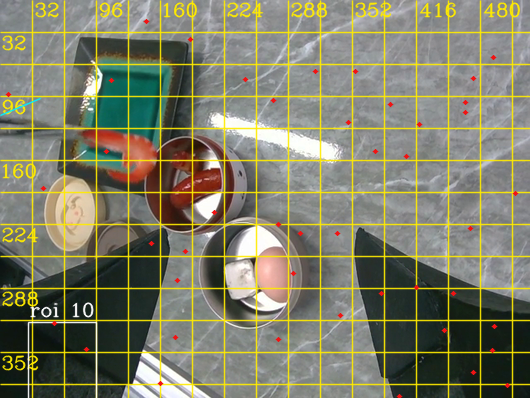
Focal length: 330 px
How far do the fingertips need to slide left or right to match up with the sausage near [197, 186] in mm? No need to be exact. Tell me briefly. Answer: Should be 83 mm to the left.
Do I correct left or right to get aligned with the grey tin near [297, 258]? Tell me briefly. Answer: Right.
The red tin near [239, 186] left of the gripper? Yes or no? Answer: yes
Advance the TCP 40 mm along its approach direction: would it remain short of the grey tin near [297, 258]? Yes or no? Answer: yes
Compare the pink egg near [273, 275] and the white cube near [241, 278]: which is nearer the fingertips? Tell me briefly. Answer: It's the pink egg that's closer.
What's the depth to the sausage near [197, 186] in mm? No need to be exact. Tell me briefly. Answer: Estimated at 385 mm.
